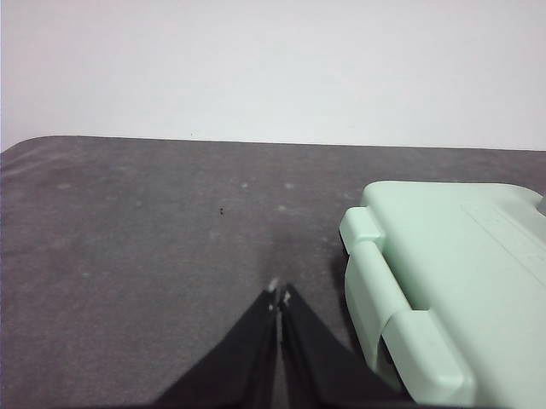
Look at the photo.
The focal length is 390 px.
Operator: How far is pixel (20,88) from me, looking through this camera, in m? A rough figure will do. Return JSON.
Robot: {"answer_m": 0.64}
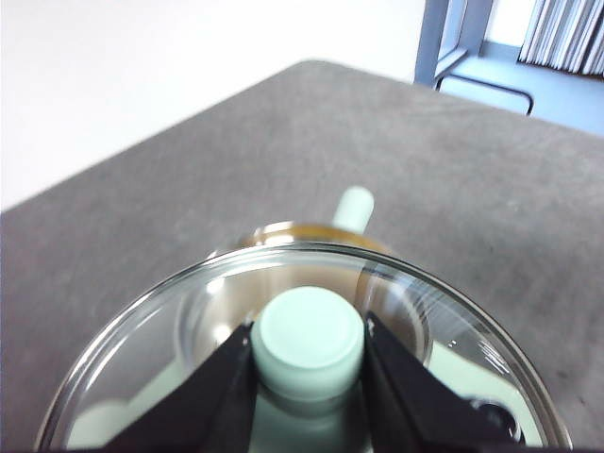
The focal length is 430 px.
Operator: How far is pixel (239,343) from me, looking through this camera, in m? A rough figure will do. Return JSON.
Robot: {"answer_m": 0.10}
